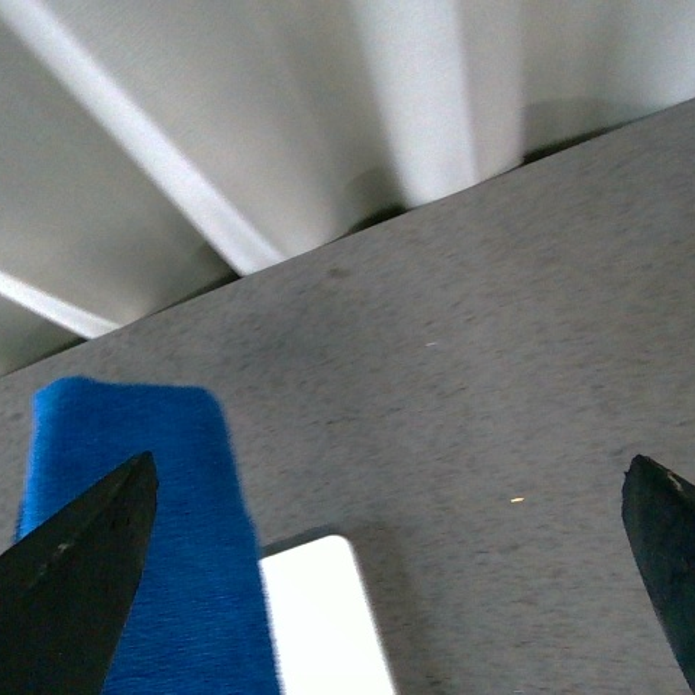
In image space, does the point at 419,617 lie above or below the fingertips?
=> below
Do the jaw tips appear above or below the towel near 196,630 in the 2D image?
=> above
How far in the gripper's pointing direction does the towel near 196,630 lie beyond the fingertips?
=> 0.054 meters
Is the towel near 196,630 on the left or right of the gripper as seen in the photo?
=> left
